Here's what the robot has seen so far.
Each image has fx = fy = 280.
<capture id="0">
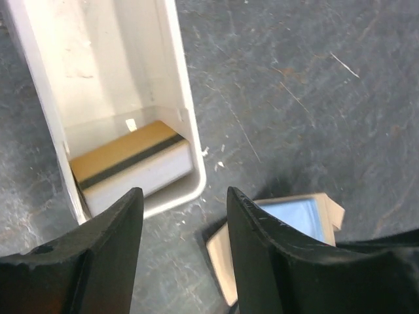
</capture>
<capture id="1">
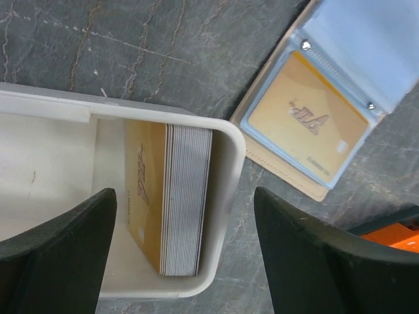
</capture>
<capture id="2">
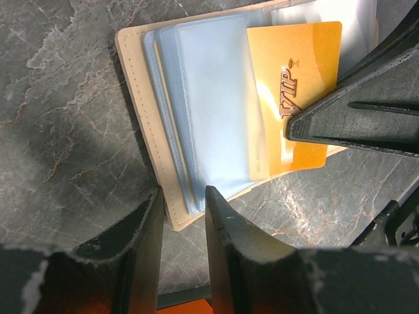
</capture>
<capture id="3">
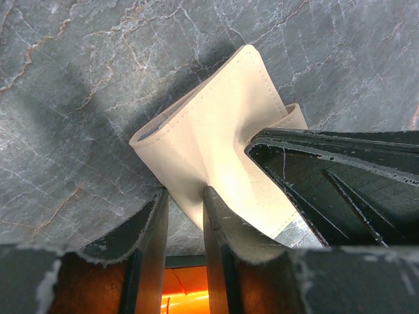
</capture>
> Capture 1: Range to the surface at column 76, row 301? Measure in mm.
91 millimeters
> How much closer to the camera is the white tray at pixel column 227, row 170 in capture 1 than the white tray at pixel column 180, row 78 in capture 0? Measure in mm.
63 millimeters
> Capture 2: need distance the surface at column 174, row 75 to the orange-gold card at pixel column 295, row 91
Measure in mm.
73 millimeters
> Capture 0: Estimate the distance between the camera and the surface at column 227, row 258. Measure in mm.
329 millimeters
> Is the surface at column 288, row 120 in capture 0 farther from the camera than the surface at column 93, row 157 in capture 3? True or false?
True
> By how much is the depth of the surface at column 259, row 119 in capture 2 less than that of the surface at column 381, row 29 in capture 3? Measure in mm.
26 millimeters
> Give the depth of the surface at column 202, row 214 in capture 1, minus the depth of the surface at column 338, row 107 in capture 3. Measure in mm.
-51 millimeters
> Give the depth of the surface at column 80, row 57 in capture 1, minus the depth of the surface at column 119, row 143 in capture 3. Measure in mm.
23 millimeters
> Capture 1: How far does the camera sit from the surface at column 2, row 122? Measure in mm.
150 millimeters
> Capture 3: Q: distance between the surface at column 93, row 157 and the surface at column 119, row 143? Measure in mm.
13 millimeters
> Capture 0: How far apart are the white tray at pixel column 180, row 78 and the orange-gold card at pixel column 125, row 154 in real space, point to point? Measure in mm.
72 millimeters
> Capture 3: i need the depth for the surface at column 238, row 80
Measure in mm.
132 millimeters
